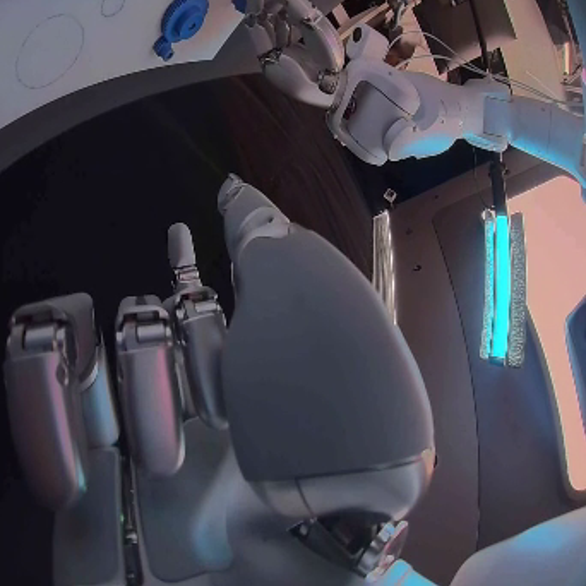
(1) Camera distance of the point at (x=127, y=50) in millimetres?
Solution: Roughly 151 millimeters.
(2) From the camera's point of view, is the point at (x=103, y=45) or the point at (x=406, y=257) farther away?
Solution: The point at (x=406, y=257) is the farther one.
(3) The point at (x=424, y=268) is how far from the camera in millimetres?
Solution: Depth: 1923 millimeters.
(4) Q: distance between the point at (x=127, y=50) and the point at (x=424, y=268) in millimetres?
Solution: Looks like 2230 millimeters.
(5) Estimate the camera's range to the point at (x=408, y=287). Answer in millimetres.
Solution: Around 1933 millimeters.
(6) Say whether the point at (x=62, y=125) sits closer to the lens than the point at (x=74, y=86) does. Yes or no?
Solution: no
